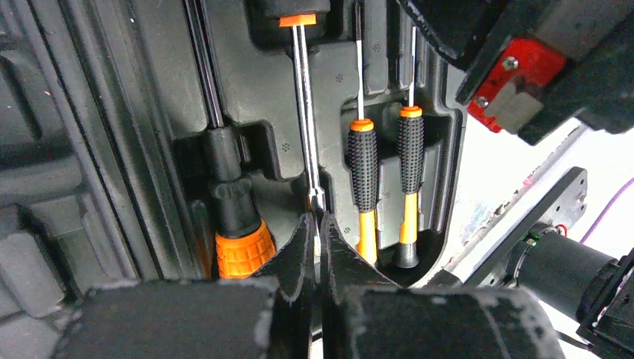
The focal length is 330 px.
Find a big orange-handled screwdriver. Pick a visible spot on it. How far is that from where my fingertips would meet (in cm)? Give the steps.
Where the fingertips would meet: pixel (317, 221), depth ≈ 14.9 cm
Big orange-handled screwdriver: pixel (362, 134), depth ≈ 13.4 cm
Forward = object depth - fingertip depth = 13.4 - 14.9 = -1.5 cm
Right of the fingertips ≈ 1.9 cm
Down from the fingertips ≈ -3.7 cm
Distance = √(forward² + right² + down²) = √((-1.5)² + 1.9² + (-3.7)²) = 4.4 cm
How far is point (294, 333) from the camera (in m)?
0.05
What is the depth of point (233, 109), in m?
0.11
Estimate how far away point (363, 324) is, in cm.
3.2
